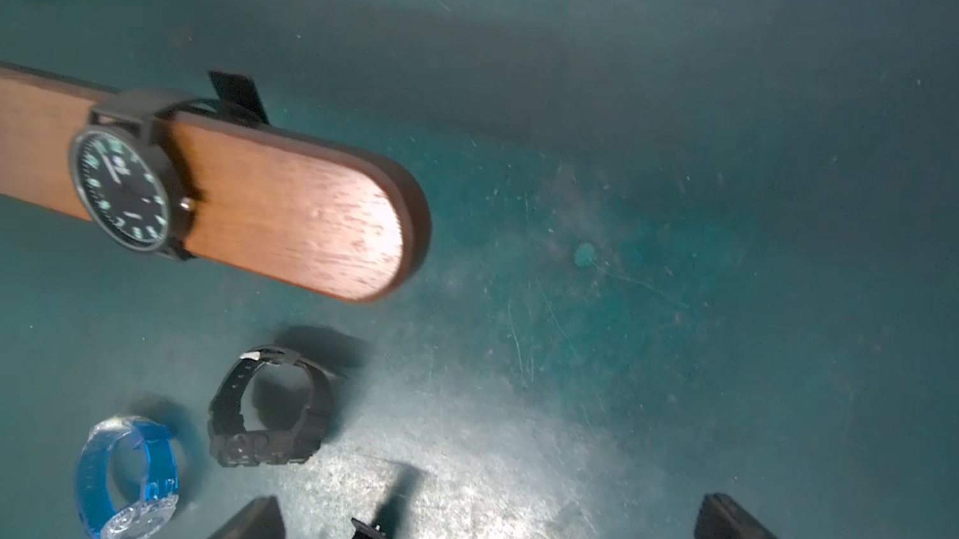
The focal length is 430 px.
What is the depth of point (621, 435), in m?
0.266
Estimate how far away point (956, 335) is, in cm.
24.2
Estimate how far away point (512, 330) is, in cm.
28.2
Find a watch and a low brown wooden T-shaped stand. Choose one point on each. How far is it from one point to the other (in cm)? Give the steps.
Watch: pixel (263, 445), depth ≈ 24.8 cm
Low brown wooden T-shaped stand: pixel (310, 214), depth ≈ 13.9 cm
Difference across the image ≈ 13.1 cm
Depth difference = 24.8 − 13.9 = 10.9 cm
Total distance = √(difference across the image² + depth difference²) = √(13.1² + 10.9²) = 17.0 cm
